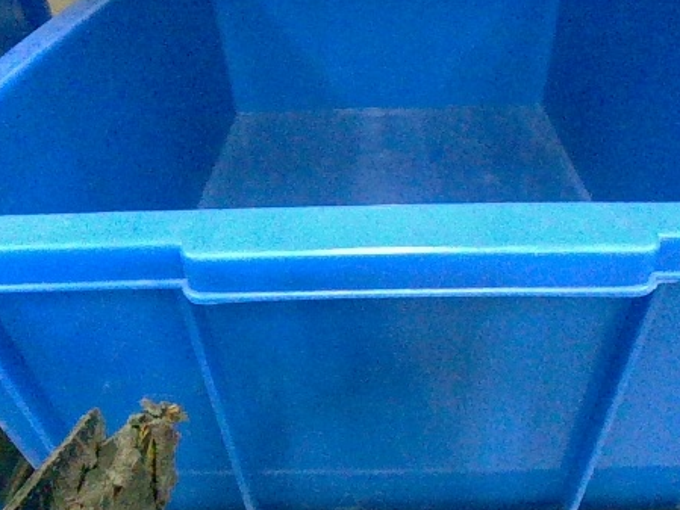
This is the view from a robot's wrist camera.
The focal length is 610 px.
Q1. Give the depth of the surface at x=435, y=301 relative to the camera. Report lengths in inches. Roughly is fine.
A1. 7

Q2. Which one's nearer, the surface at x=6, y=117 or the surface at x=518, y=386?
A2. surface at x=518, y=386

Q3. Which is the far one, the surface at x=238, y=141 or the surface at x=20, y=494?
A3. surface at x=238, y=141

